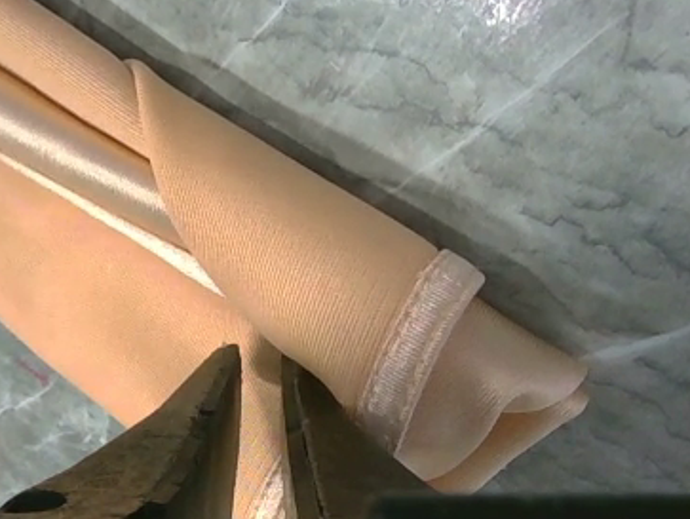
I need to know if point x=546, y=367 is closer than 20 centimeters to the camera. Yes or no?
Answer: Yes
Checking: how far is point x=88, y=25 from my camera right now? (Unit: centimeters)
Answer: 14.1 centimeters
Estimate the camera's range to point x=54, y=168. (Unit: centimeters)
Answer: 13.7 centimeters
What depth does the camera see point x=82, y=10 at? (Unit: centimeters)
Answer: 13.9 centimeters
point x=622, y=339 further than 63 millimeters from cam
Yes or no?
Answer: Yes
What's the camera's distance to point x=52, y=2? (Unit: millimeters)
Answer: 143 millimeters
